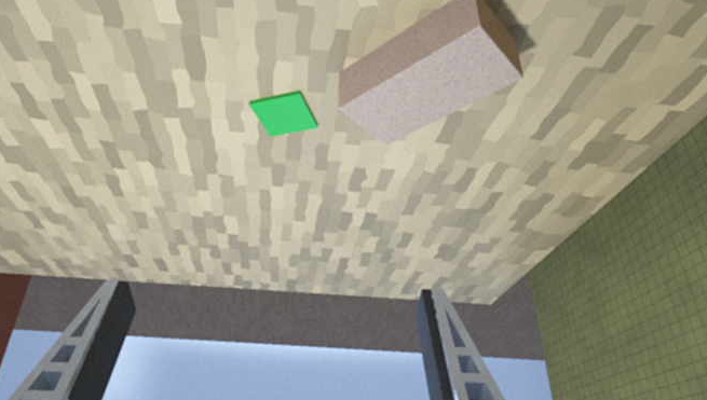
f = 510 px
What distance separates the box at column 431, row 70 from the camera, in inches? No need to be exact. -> 16 inches
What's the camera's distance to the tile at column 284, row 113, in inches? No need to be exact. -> 20 inches
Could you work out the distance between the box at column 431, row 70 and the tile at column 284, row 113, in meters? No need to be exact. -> 0.16 meters
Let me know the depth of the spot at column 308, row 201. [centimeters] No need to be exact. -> 65 centimeters
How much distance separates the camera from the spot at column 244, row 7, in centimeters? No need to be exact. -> 40 centimeters
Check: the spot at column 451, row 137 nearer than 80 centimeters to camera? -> yes
